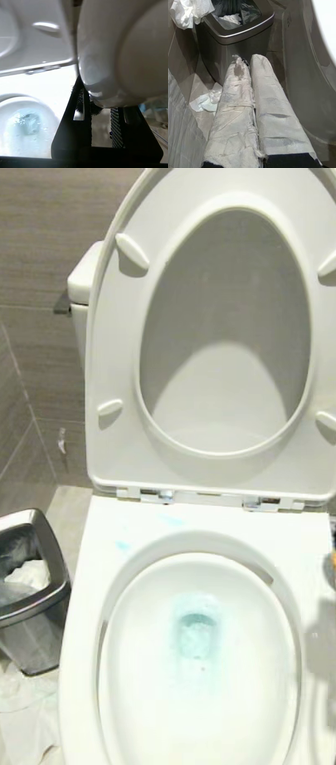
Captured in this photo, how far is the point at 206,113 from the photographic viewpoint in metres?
0.765

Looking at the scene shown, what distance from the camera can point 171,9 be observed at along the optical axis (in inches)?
20.73

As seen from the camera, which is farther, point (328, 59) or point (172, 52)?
point (172, 52)

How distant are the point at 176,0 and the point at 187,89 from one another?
0.301 meters

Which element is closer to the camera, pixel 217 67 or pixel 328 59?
pixel 328 59

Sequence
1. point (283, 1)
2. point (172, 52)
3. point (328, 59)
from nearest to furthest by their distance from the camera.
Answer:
point (328, 59) → point (172, 52) → point (283, 1)

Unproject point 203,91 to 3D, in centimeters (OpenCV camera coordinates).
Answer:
(-16.7, 2.6, 79.9)

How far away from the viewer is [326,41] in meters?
0.415

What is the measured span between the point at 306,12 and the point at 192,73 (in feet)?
1.503

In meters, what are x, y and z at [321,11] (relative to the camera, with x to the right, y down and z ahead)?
(0.127, -0.134, 0.448)

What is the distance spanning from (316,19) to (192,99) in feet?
1.636

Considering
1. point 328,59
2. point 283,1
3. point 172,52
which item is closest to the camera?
point 328,59

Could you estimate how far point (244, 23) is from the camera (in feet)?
2.380

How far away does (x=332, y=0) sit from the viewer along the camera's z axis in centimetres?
46.3

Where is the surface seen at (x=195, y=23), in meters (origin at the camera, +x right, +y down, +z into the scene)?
(-0.150, -0.159, 0.601)

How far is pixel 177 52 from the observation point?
0.623 meters

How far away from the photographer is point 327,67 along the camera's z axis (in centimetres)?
41.0

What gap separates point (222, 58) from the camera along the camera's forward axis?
0.630 meters

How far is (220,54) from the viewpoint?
0.619m

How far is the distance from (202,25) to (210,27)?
3.9 cm

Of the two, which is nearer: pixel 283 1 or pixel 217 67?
pixel 217 67

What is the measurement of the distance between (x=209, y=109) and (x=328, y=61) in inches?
18.35

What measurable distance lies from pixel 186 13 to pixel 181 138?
1.109 feet
